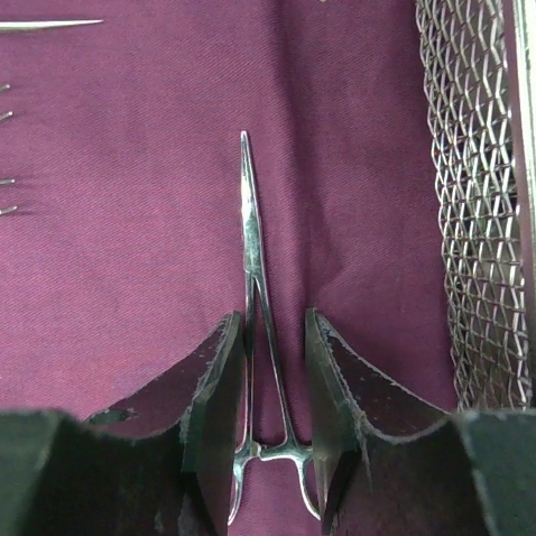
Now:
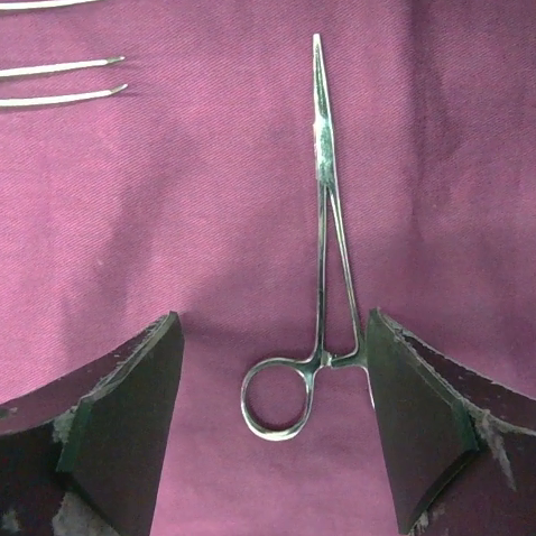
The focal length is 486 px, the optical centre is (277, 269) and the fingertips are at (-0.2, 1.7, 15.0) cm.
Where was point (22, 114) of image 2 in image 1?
out of view
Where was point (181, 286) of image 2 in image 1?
[83, 400]
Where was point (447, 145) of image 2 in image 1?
[332, 269]
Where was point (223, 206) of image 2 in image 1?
[124, 321]
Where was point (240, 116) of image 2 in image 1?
[135, 233]
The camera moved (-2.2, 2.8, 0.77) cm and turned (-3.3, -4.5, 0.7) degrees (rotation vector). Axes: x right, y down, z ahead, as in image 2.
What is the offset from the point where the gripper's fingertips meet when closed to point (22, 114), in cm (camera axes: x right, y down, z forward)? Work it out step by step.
In image 1: out of view, so can't triangulate
Estimated depth ≈ 14.7 cm
Right of the camera = (x - centre x) × depth / focal length = (22 - 277) × 14.7 / 486 = -7.7 cm
Down from the camera = (y - centre y) × depth / focal length = (114 - 269) × 14.7 / 486 = -4.7 cm
From the fingertips = (right, down, depth) - fingertips = (-7.7, -4.7, 14.7) - (-0.2, 1.7, 15.0) = (-7.5, -6.4, -0.3) cm
Would closing now pinch that exact spot? no
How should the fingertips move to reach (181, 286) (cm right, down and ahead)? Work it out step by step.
In image 1: (83, 400)
Lens distortion: small
Corrected for the turn = (83, 400) rotated by (3.3, 4.5, -0.7) degrees = (130, 369)
Shift in y = 369 - 286 = 83 px
Pixels from centre = 369 - 269 = 100 px
Depth = (focal length × move down - pixels from centre × move ahead) / shift = (486 × 2.8 - 100 × 0.77) / 83 = (1360.8 - 77) / 83 = 1283.8 / 83 = 15.5 cm
Right of the camera = (x - centre x) × depth / focal length = (181 - 277) × 15.5 / 486 = -3.1 cm
Down from the camera = (y - centre y) × depth / focal length = (286 - 269) × 15.5 / 486 = 0.5 cm
From the fingertips = (right, down, depth) - fingertips = (-3.1, 0.5, 15.5) - (-0.2, 1.7, 15.0) = (-2.9, -1.2, 0.5) cm
Would closing now pinch that exact spot? maybe
